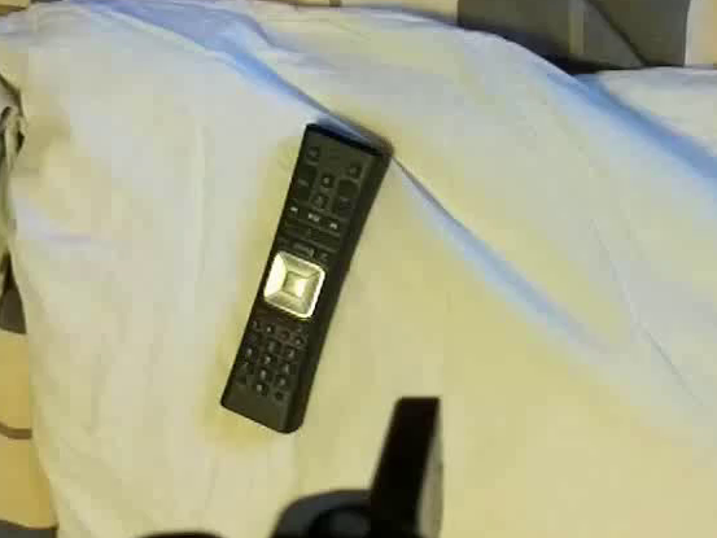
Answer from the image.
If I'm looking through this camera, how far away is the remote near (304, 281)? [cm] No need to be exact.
58
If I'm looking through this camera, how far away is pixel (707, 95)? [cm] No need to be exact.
53
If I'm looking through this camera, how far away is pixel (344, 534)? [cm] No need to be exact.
11
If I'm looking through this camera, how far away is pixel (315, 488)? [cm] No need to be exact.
60
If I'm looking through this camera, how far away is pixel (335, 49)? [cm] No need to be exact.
62
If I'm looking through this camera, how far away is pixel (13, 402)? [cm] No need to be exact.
77
